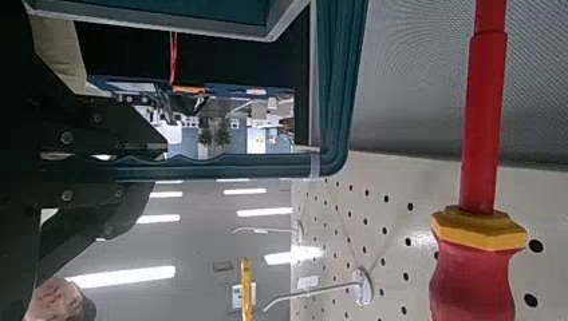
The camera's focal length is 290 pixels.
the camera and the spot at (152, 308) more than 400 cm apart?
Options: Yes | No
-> No
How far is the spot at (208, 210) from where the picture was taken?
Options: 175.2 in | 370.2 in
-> 175.2 in
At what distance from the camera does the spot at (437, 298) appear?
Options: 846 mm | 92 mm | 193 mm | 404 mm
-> 92 mm
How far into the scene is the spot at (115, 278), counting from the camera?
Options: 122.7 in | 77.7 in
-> 122.7 in
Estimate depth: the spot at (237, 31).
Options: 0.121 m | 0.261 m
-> 0.261 m
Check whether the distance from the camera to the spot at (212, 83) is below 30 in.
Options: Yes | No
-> No
